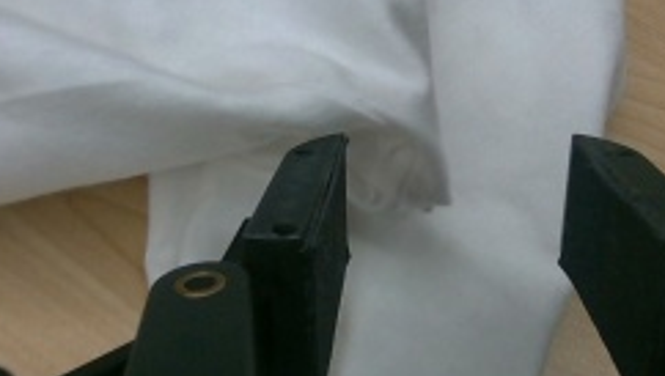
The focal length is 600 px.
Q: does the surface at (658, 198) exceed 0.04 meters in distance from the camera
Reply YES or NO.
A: YES
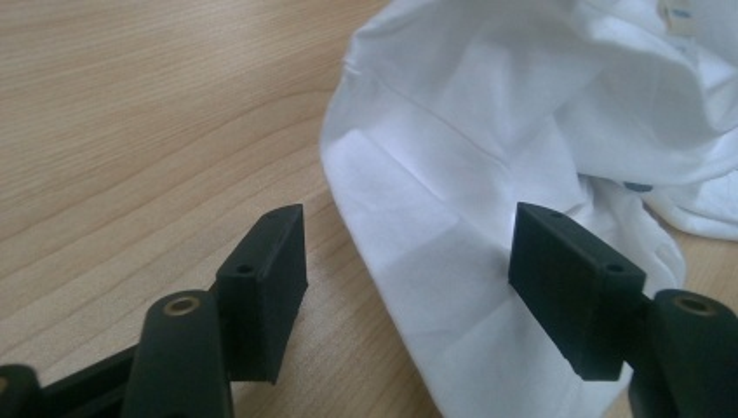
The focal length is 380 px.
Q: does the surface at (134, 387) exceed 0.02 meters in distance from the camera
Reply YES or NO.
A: YES
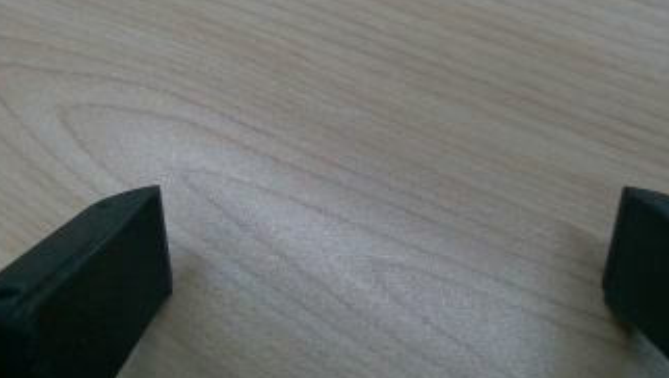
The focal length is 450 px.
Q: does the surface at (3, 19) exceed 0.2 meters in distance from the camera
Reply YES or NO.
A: NO
